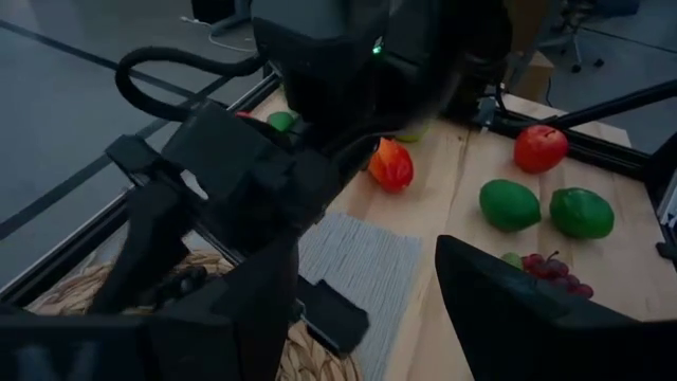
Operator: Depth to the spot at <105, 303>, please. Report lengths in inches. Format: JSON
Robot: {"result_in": 6.9}
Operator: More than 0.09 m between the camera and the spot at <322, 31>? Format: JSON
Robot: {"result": true}
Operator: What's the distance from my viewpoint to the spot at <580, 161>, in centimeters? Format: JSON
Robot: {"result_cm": 66.2}
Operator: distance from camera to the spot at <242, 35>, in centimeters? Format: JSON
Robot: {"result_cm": 288.3}
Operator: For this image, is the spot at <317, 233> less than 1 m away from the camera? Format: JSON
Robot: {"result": true}
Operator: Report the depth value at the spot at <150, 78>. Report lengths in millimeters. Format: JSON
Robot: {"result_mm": 2270}
